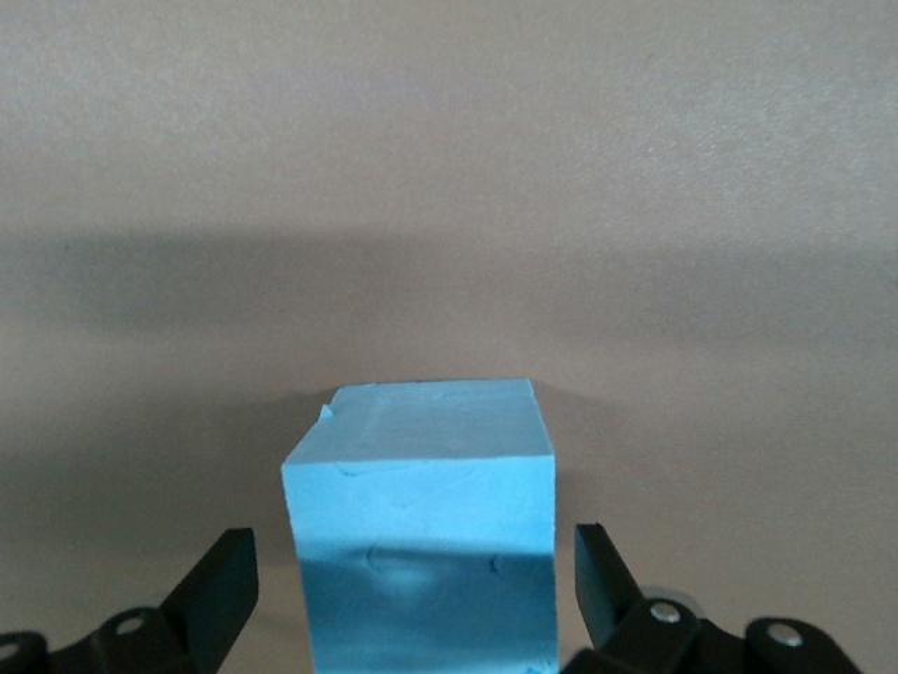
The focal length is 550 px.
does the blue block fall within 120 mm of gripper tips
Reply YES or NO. YES
